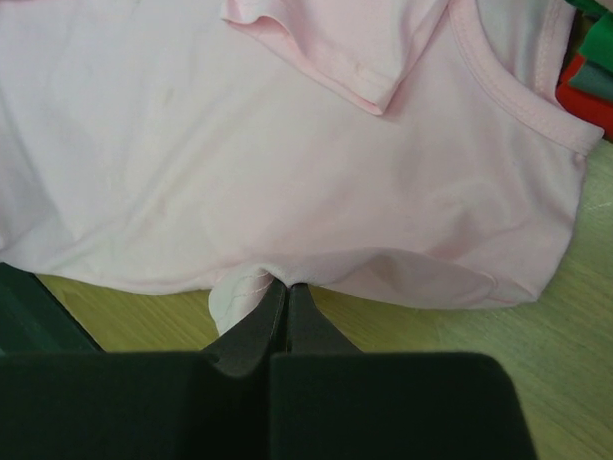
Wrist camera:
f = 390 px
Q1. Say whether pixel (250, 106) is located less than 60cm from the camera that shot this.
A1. Yep

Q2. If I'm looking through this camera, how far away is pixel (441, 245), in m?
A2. The range from the camera to pixel (441, 245) is 0.235m.

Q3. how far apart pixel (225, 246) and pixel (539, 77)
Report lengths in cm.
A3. Pixel (539, 77) lies at a distance from pixel (225, 246) of about 23.4cm.

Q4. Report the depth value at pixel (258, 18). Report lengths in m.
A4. Measured from the camera, pixel (258, 18) is 0.272m away.

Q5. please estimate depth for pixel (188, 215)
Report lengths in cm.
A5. Seen from the camera, pixel (188, 215) lies at a depth of 32.4cm.

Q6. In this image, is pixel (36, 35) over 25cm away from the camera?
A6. Yep

